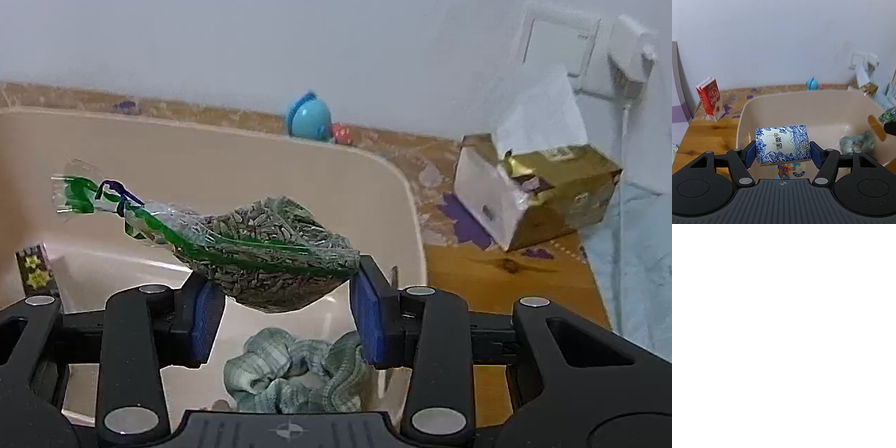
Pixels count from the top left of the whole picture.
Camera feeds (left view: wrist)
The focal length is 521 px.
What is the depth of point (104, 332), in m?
0.08
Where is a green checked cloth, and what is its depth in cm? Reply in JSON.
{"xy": [293, 373], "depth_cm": 27.3}
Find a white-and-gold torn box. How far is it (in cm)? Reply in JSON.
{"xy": [537, 195], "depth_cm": 39.5}
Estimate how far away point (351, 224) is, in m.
0.33
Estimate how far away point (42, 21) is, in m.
0.62
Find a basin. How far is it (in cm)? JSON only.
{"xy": [179, 131], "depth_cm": 32.6}
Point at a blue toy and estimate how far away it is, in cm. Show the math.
Position in the image: (310, 116)
Edge pixels: (285, 116), (330, 116)
Size in the image = 330 - 285 = 45 px
Real size: about 4.5 cm
Distance = focal length * real size / size in the image = 521 * 4.5 / 45 = 52.1 cm
